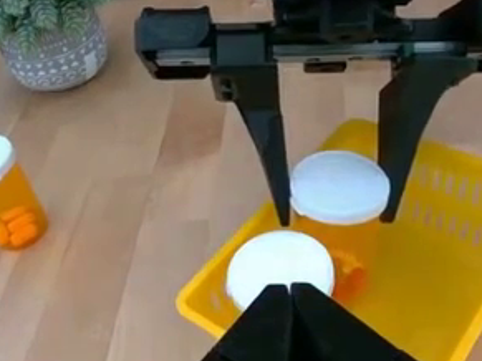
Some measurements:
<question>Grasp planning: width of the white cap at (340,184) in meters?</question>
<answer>0.041 m.</answer>
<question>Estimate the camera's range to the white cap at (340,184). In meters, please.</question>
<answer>0.236 m.</answer>
